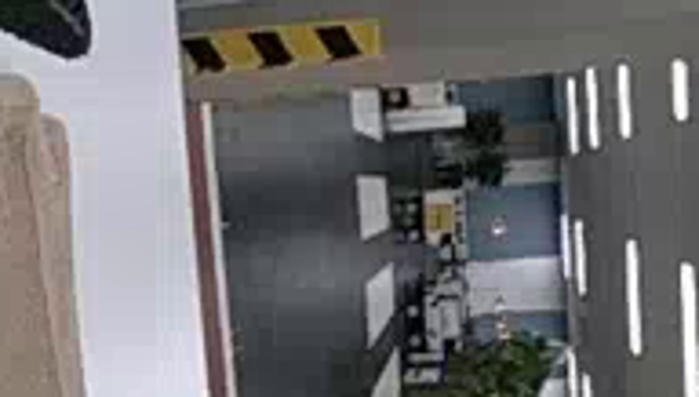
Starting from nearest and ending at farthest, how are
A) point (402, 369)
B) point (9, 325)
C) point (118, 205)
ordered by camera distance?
1. point (9, 325)
2. point (118, 205)
3. point (402, 369)

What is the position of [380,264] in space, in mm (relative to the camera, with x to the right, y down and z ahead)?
(317, 652, 7726)

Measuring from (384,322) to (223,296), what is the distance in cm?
445.6

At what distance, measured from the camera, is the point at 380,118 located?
8598 millimetres

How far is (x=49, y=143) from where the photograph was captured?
0.444m

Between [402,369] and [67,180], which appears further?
[402,369]

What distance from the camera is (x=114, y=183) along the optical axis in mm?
528

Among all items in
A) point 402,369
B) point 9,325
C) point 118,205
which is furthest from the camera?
point 402,369

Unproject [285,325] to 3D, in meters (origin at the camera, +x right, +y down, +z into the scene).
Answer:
(-0.333, 0.688, 4.226)

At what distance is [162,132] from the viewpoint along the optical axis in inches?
24.04

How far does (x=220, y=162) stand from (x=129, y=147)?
2.867 m

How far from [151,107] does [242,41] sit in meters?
1.655

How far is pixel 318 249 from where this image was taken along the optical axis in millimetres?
5162

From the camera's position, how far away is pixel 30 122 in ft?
1.357

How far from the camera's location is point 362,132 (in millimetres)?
7246

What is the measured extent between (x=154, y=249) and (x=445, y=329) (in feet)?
29.484

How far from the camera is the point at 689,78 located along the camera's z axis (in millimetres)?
5814

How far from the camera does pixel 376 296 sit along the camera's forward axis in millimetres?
7404

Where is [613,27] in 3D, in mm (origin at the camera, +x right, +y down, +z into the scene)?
(700, -451, 2074)

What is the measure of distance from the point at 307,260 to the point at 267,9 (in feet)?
9.231

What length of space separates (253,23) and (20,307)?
186.2 cm

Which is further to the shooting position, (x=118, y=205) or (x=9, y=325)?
(x=118, y=205)

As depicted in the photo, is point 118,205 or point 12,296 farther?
point 118,205
